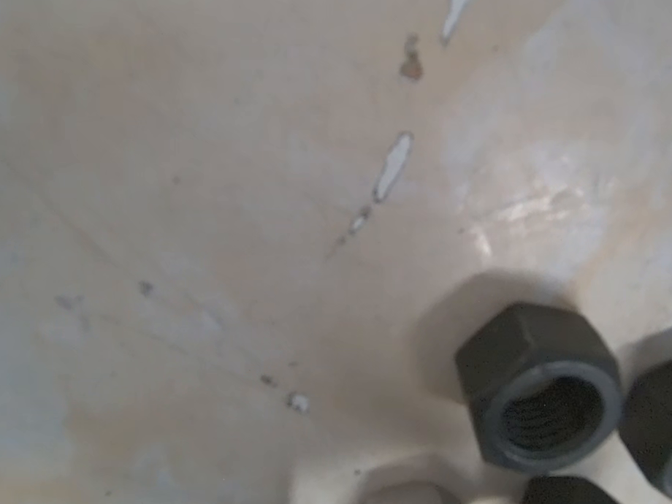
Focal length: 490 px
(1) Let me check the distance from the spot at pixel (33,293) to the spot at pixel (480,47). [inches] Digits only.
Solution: 2.8
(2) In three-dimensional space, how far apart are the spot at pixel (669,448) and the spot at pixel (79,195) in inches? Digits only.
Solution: 3.9
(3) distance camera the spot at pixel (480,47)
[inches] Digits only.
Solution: 2.4
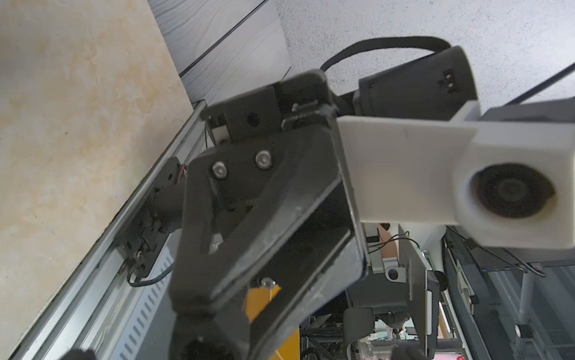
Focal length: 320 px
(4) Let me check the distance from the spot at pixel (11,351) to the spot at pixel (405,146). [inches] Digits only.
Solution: 13.0
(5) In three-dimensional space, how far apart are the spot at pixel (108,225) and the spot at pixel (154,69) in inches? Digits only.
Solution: 11.2
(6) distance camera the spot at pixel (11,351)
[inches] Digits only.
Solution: 9.3
